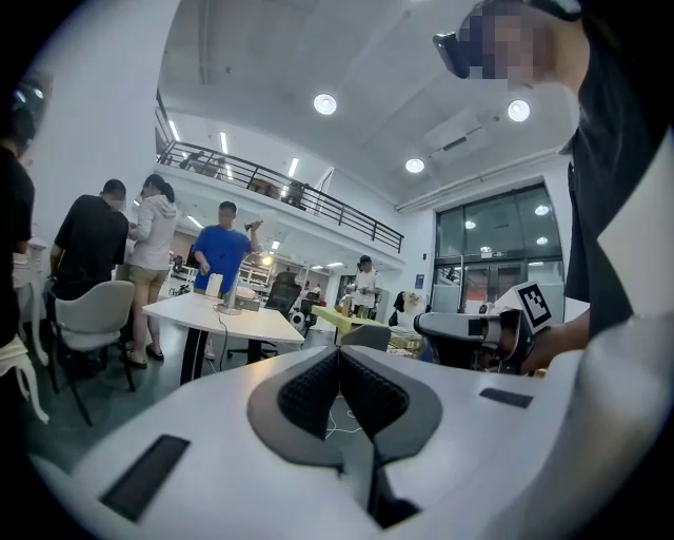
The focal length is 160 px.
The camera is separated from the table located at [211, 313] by 65 cm.
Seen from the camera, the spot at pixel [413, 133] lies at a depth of 322 cm.
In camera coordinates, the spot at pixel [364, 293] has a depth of 258 cm.
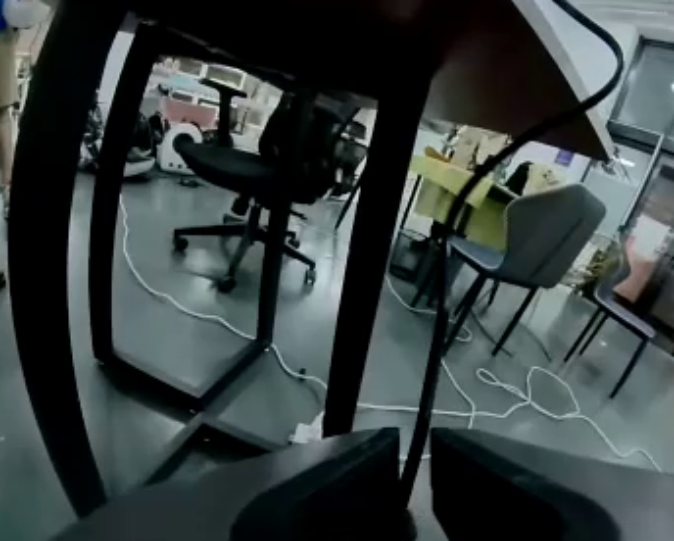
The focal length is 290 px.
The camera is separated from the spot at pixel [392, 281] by 171 cm.
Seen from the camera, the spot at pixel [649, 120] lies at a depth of 247 cm.
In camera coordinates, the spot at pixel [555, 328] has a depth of 173 cm.
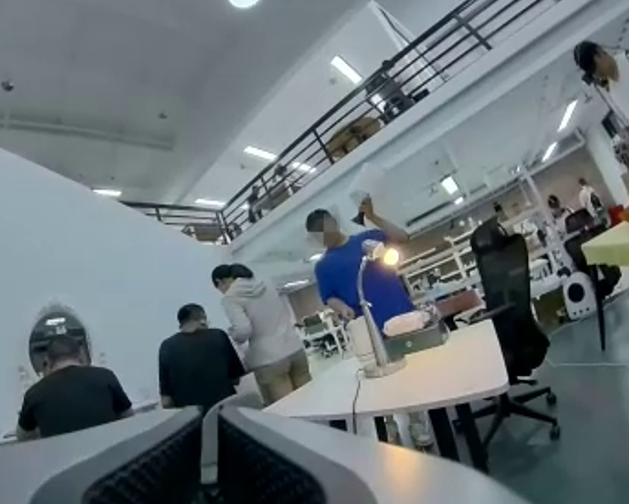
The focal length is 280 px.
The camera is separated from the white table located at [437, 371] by 73 cm.
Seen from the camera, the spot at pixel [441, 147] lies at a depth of 362 cm.
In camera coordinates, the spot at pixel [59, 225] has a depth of 158 cm.
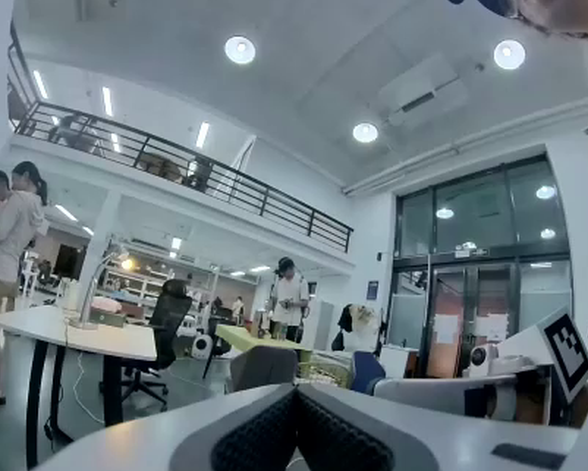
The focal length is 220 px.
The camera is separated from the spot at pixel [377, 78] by 380 cm.
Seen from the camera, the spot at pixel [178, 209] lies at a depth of 357 cm.
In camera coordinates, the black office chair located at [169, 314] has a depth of 178 cm.
